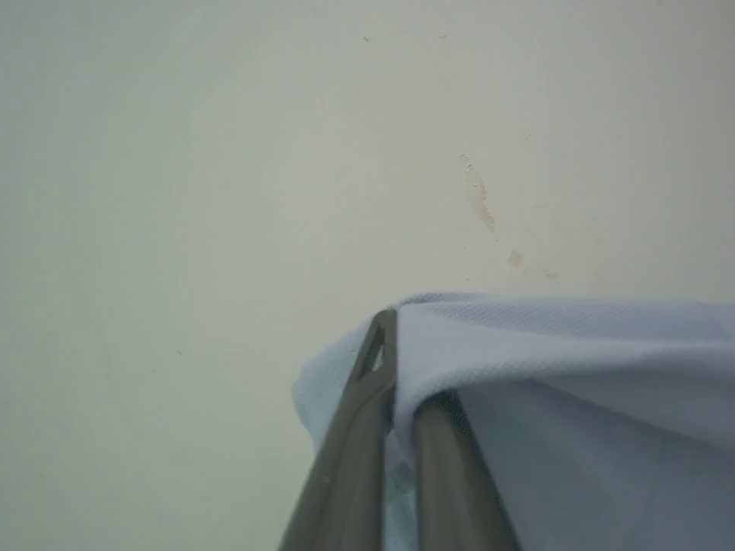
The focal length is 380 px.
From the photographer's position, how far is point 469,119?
43.6cm

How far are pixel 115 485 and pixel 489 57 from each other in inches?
25.55

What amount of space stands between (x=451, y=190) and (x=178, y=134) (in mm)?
313

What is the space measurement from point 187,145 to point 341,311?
251mm

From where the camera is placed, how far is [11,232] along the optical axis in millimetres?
444

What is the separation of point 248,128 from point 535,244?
357 mm

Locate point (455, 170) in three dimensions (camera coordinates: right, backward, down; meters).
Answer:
(0.103, -0.435, -0.124)

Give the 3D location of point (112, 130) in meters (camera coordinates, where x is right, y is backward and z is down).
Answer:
(-0.283, -0.441, -0.161)

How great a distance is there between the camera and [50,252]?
17.42 inches

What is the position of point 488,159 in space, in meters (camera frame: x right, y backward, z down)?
(0.143, -0.433, -0.138)

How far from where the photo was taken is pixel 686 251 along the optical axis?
0.42 metres

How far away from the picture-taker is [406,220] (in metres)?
0.44

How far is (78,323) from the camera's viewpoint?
442mm

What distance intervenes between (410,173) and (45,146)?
0.41 metres

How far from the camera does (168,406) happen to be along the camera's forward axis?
42.9 centimetres

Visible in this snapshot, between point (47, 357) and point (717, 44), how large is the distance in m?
0.88

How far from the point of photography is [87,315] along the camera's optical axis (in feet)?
1.45

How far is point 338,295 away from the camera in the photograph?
436 mm
